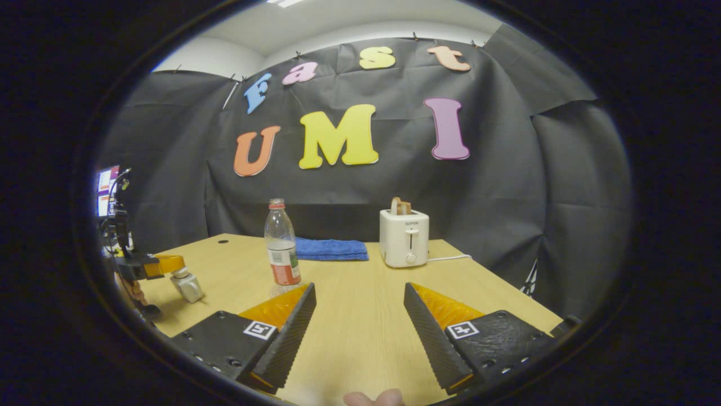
Question: the spot at column 311, row 274 further than 300 mm from cam
Answer: Yes.

Question: Camera-to-spot at column 473, row 133 range?
Answer: 566 mm.

Question: At what distance from the camera does the spot at column 318, row 176 appear?
Answer: 766 mm.

Question: Give the depth of the spot at column 424, row 277 relative to the camera.
Answer: 411 mm.

Question: Which one is deeper in the image, the spot at column 465, row 269 or the spot at column 472, row 206?
Answer: The spot at column 472, row 206.

Question: Give the depth of the spot at column 328, row 218 relative to the camera.
Answer: 765 mm.

